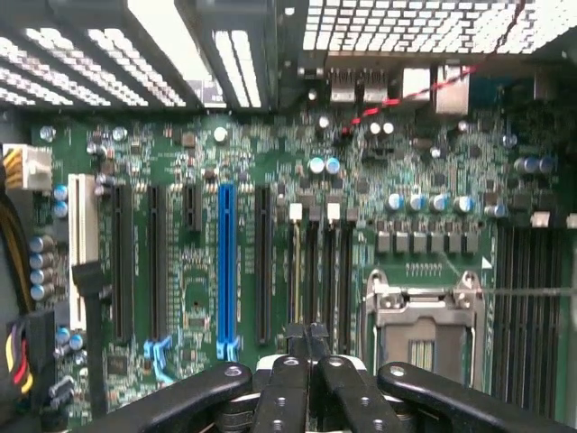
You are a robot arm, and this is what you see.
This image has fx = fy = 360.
lens-to-pixel <141, 142> distance (metres): 0.209
pixel <321, 190> distance from viewpoint (metres): 0.212
3D dist pixel <505, 123> to pixel <348, 141> (metres): 0.097
pixel <348, 141> depth (from camera) (metres): 0.208
pixel <370, 237> range from camera (metres): 0.214
camera-to-pixel <233, 112> distance (metres): 0.209
lens-to-pixel <345, 170> distance (metres): 0.212
